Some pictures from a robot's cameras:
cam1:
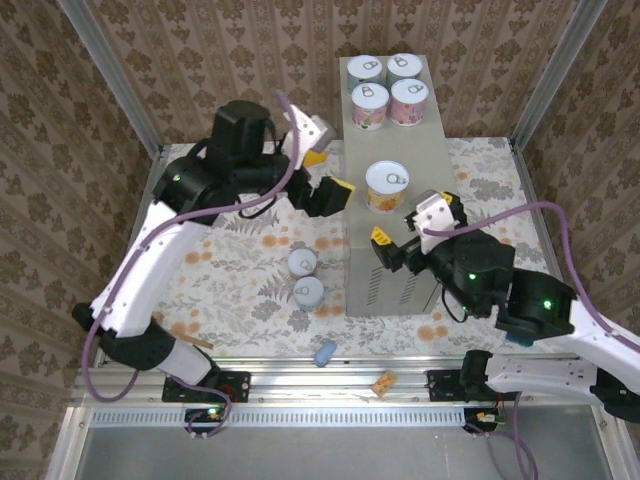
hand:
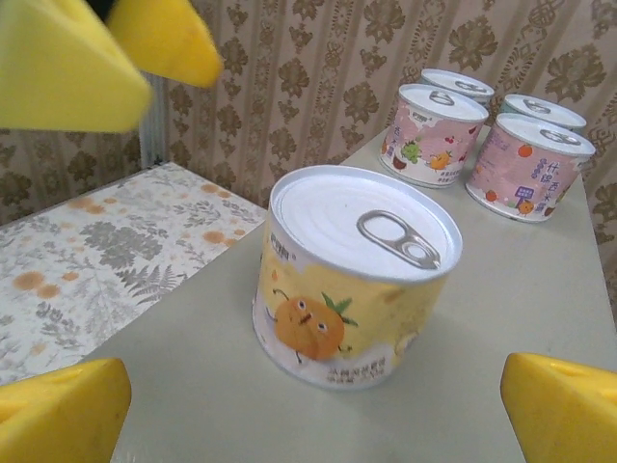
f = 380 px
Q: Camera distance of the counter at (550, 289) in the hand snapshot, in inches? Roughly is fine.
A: ~9 in.
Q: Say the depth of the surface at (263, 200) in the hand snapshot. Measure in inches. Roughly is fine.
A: ~35 in.
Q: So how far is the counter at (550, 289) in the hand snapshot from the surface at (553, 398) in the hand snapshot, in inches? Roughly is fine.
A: ~7 in.
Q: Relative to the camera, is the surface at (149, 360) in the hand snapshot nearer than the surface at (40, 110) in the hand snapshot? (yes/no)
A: No.
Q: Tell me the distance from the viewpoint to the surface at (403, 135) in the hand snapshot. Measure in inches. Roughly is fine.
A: ~12 in.
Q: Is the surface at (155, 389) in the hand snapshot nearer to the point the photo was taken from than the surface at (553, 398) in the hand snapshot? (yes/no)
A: No.
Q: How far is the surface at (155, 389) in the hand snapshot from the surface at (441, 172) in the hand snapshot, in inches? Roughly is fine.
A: ~10 in.
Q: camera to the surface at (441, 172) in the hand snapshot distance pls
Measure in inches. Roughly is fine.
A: ~12 in.
